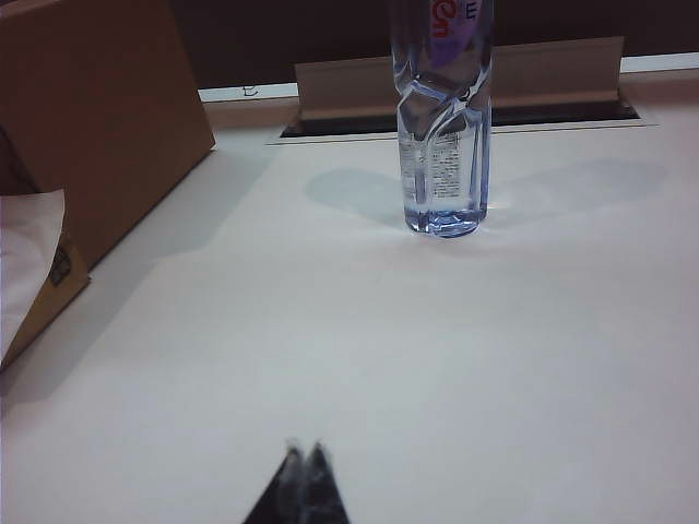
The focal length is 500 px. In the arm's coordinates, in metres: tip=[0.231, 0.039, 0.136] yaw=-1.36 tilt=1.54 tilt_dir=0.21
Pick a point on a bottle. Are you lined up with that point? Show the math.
Bottle: at (445, 121)
Going straight down, the gripper lands: below the image
Error right in the image ~ 0.058 m
Error up in the image ~ 0.256 m
Image right, in the arm's axes = (cos(yaw), sin(yaw)) = (cos(-1.36), sin(-1.36)) = (0.209, -0.978)
Image up, in the arm's axes = (-sin(yaw), cos(yaw)) = (0.978, 0.209)
Move = error right * image right + error up * image up = 0.058 * (0.209, -0.978) + 0.256 * (0.978, 0.209) = (0.262, -0.003) m
Goal = tip + move = (0.231, 0.039) + (0.262, -0.003) = (0.493, 0.036) m
Distance to move = sqrt(0.262**2 + (-0.003)**2) = 0.262 m
Lined up (within 0.02 m)? 0.262 >= 0.02, so no
